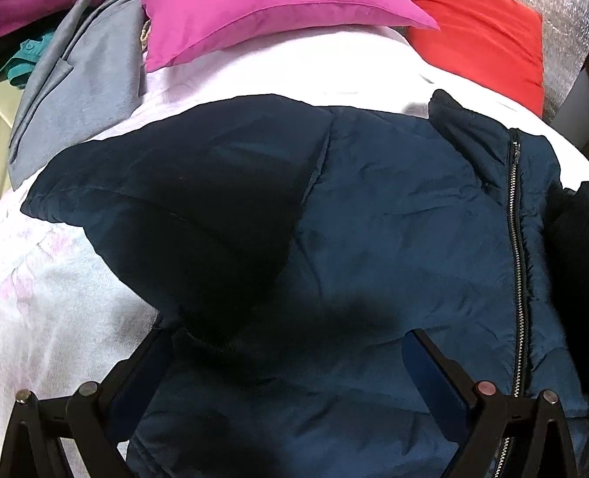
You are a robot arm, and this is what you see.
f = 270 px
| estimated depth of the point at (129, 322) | 15.3cm |
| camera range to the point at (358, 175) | 19.7cm |
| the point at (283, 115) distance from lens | 17.7cm |
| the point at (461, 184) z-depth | 19.7cm |
